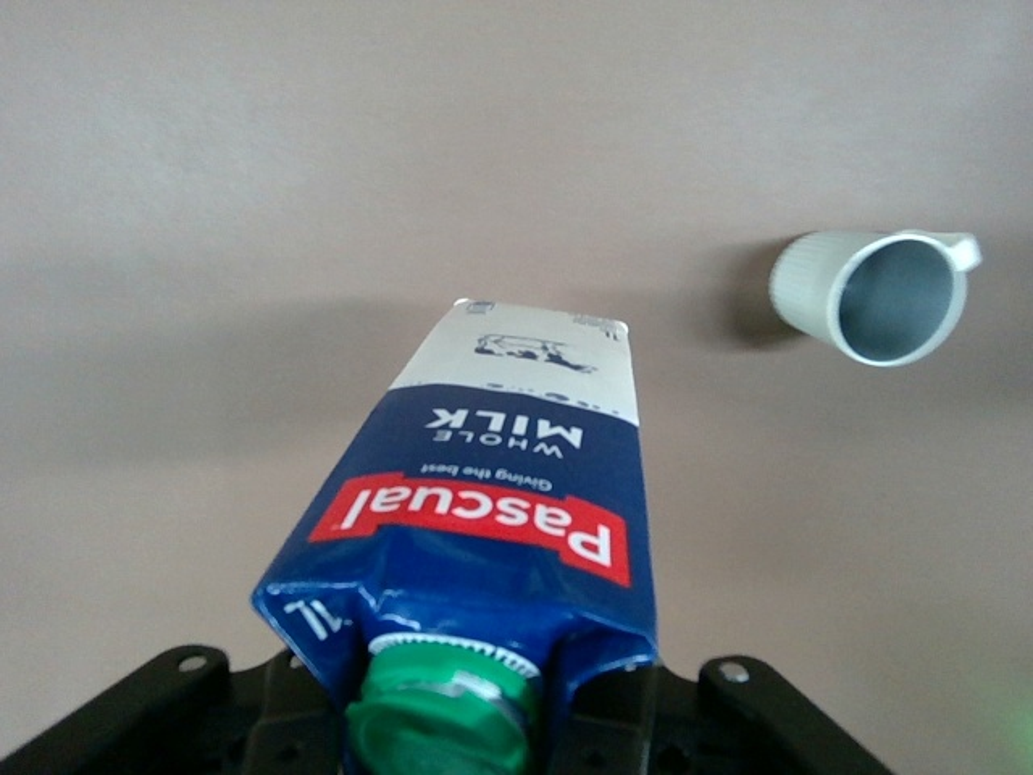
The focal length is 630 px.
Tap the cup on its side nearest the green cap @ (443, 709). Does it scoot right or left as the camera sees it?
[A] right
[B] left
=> [A] right
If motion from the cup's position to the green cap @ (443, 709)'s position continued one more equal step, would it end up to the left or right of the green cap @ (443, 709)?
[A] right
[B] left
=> [B] left
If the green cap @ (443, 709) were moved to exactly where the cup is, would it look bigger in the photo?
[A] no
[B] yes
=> [A] no
